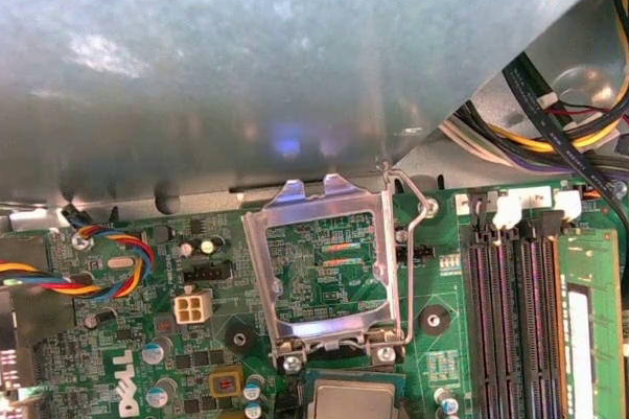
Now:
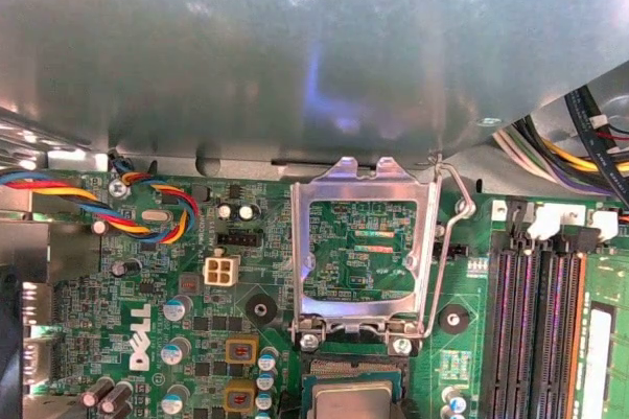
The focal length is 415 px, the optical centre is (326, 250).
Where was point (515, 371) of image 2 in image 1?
[503, 363]
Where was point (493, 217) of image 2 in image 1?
[458, 212]
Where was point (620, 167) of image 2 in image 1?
[576, 143]
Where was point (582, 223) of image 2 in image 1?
[549, 204]
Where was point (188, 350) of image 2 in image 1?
[175, 390]
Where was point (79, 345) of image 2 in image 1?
[68, 400]
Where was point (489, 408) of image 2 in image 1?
[483, 404]
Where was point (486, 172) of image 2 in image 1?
[446, 167]
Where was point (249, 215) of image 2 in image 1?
[210, 249]
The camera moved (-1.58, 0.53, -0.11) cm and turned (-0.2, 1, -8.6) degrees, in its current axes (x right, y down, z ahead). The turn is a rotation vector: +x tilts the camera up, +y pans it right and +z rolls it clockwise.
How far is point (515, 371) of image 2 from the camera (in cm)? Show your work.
Same point in image 1: (503, 363)
Lens distortion: small
Without the rotation = (503, 363) rotated by (0.2, -1, 8.6) degrees = (476, 385)
Disparity in x = 476 - 515 = -39 px
Pixels from centre = 476 - 326 = 150 px
Depth = (focal length * move right - pixels from centre * move ahead) / disparity = (415 * (-1.58) - 150 * (-0.11)) / (-39) = (-655.7 - (-16.5)) / (-39) = -639.2 / (-39) = 16.4 cm
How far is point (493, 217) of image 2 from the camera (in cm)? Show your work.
Same point in image 1: (458, 212)
Lens distortion: small
Without the rotation = (458, 212) rotated by (0.2, -1, 8.6) degrees = (454, 230)
Disparity in x = 454 - 493 = -39 px
Pixels from centre = 454 - 326 = 128 px
Depth = (focal length * move right - pixels from centre * move ahead) / disparity = (415 * (-1.58) - 128 * (-0.11)) / (-39) = (-655.7 - (-14.08)) / (-39) = -641.62 / (-39) = 16.5 cm
